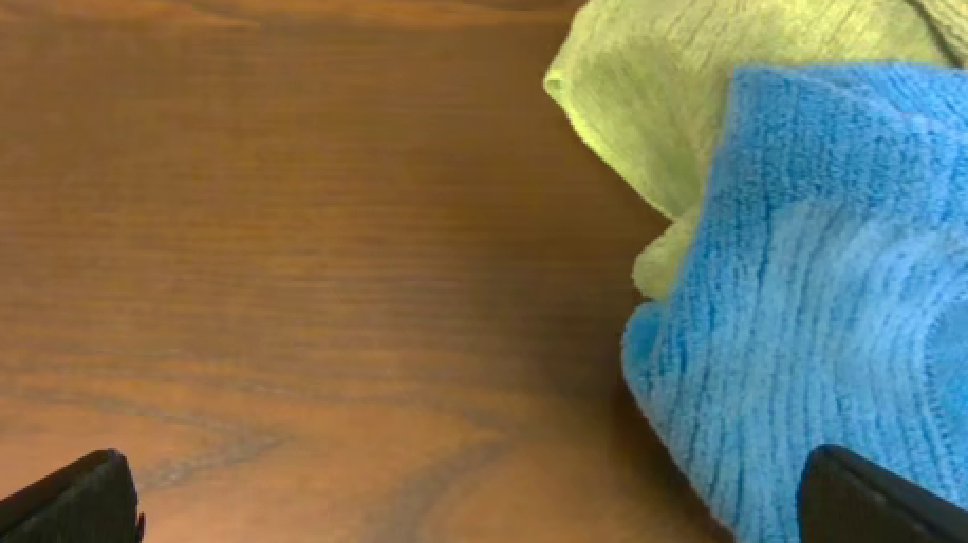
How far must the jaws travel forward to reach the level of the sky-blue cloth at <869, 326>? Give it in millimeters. 128 mm
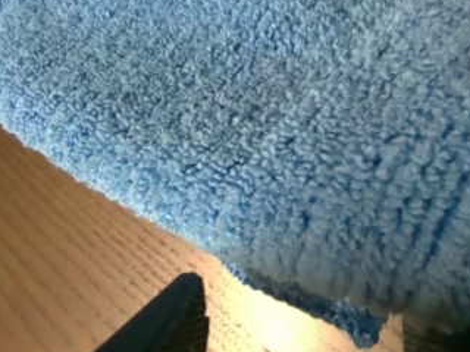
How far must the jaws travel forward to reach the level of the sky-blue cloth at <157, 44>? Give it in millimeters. 33 mm
